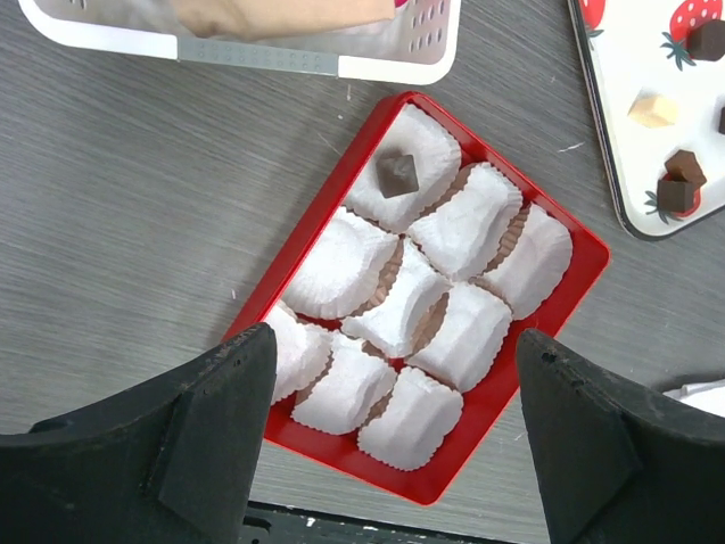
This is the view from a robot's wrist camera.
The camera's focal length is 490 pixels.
Between the surface at (434, 228) and the surface at (295, 44), which is at greater depth?
the surface at (434, 228)

Find the distance between the surface at (108, 294) and the camera.
approx. 35.2 cm

Give me the range from the camera to the surface at (195, 345).
approx. 37.4 cm

What's the distance from my viewpoint to the surface at (552, 83)?
approx. 37.2 cm

